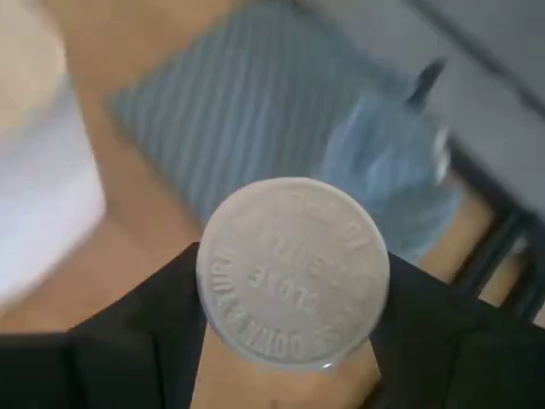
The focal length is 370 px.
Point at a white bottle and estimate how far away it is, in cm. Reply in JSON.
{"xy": [293, 273], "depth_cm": 8.7}
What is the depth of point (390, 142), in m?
0.323
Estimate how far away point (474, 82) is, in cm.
44.2
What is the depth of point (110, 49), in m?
0.371
